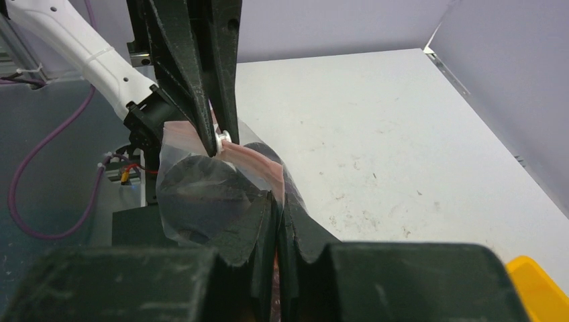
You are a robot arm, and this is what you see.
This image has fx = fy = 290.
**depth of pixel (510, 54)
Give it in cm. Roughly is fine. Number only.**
67

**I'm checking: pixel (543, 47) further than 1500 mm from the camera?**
No

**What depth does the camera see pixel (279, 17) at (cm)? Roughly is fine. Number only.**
70

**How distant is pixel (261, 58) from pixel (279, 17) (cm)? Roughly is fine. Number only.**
12

